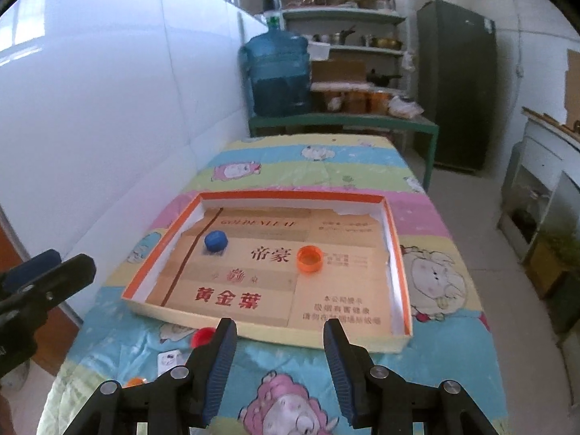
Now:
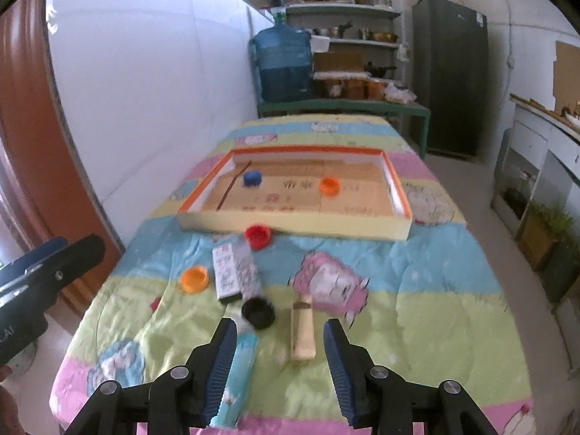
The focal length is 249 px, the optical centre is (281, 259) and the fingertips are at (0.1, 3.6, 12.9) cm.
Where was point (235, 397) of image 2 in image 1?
out of view
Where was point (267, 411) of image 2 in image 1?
out of view
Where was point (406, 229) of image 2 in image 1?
[404, 341]
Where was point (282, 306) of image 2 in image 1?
out of view
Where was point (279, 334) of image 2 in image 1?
out of view
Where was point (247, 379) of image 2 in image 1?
out of view
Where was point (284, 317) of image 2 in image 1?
out of view
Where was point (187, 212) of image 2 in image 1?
[131, 299]
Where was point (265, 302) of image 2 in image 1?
out of view
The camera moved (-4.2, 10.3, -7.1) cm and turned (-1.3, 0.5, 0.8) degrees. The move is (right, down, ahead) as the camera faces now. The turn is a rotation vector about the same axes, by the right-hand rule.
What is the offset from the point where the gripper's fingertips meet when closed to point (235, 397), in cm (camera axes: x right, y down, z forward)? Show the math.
In image 1: out of view, so can't triangulate
Depth by eye ≈ 16.2 cm
Right of the camera ≈ -3.5 cm
Down from the camera ≈ 10.2 cm
Offset = (right, down, depth) - fingertips = (-3.5, 10.2, 16.2) - (0.1, 3.6, 12.9) = (-3.6, 6.6, 3.3) cm
Between the fingers? no
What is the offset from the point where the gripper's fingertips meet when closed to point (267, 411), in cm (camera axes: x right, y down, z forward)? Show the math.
In image 1: out of view, so can't triangulate
Depth by eye ≈ 16.2 cm
Right of the camera ≈ -1.1 cm
Down from the camera ≈ 11.3 cm
Offset = (right, down, depth) - fingertips = (-1.1, 11.3, 16.2) - (0.1, 3.6, 12.9) = (-1.2, 7.7, 3.3) cm
Between the fingers? no
